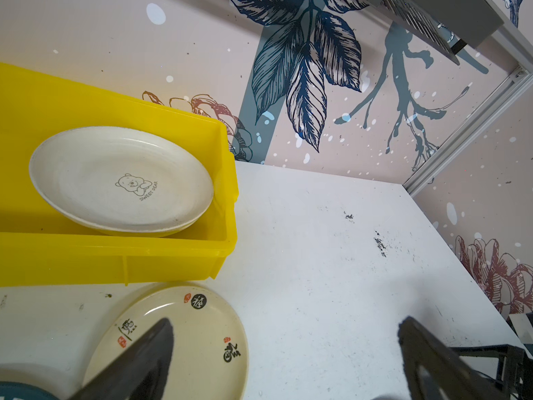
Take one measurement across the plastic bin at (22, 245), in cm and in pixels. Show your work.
Real size ~ 24.7 cm
Edge pixels: (98, 89), (98, 283)
Size in pixels = 283 - 89 = 194 px
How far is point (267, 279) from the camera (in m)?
0.356
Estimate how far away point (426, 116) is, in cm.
62.7
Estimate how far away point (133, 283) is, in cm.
27.8
